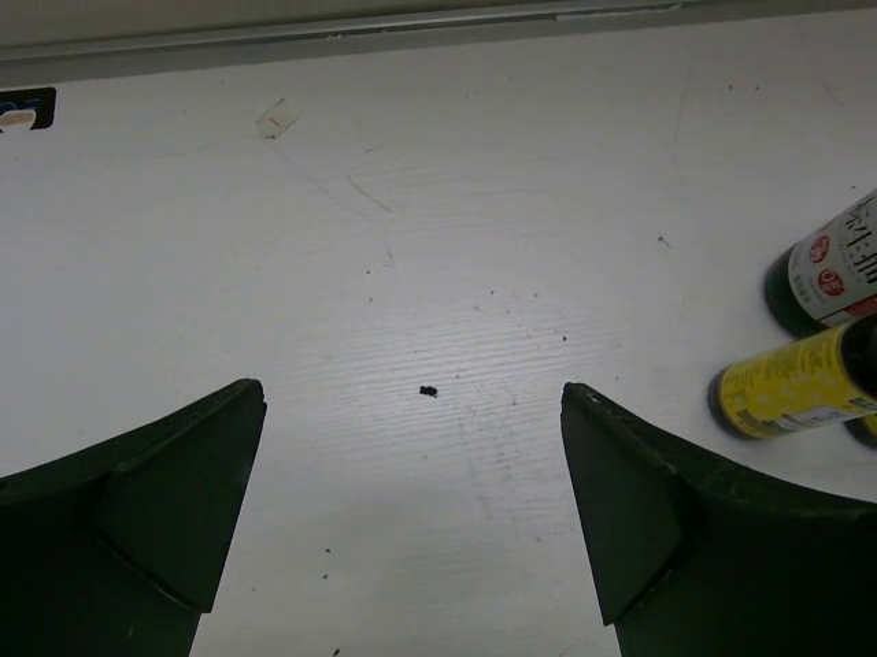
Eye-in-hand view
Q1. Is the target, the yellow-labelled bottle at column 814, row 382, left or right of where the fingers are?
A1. Right

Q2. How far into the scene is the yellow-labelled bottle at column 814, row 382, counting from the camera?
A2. About 223 mm

